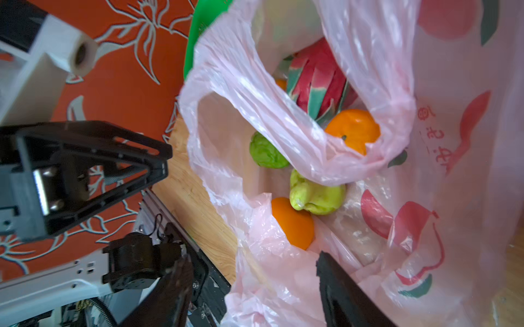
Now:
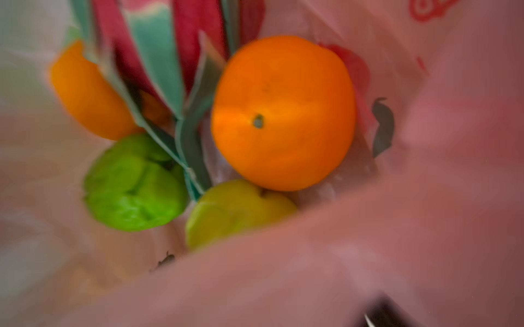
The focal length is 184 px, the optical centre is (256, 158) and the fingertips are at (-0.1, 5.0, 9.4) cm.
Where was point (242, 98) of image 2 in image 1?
[340, 127]
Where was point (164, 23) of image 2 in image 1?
[322, 93]
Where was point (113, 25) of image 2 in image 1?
[302, 87]
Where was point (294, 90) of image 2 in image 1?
[361, 132]
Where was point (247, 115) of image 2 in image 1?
[340, 134]
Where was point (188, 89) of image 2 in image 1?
[318, 116]
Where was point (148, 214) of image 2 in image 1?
[276, 159]
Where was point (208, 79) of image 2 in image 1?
[327, 114]
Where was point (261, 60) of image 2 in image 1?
[352, 117]
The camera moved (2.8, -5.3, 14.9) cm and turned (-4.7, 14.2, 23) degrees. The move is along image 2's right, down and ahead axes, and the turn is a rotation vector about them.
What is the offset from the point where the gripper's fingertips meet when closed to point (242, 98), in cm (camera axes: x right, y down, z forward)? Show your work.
In image 1: (340, 127)
Lens distortion: small, but non-square pixels can throw off triangulation
Depth by eye ~ 8.2 cm
Right of the camera ~ -0.6 cm
Down from the camera ~ -2.5 cm
From the fingertips = (right, down, depth) - fingertips = (-0.6, -2.5, 8.2) - (-0.1, 5.0, 9.4) = (-0.5, -7.5, -1.2) cm
Would closing now pinch that exact spot? no
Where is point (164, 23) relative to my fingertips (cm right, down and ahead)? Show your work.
In image 1: (322, 93)
Lens distortion: small
With the camera's turn undone = (322, 93) rotated by (4.7, -14.2, -23) degrees = (243, 67)
Shift in x = 243 - 164 = 79 px
Pixels from centre = 243 - 256 = -13 px
Depth = (focal length * move right - pixels from centre * move ahead) / shift = (184 * 2.8 - (-13) * 14.9) / 79 = (515.2 - (-193.7)) / 79 = 708.9 / 79 = 9.0 cm
Right of the camera ~ -4.5 cm
Down from the camera ~ -6.2 cm
From the fingertips = (right, down, depth) - fingertips = (-4.5, -6.2, 9.0) - (-0.1, 5.0, 9.4) = (-4.4, -11.2, -0.4) cm
Would closing now pinch that exact spot? no
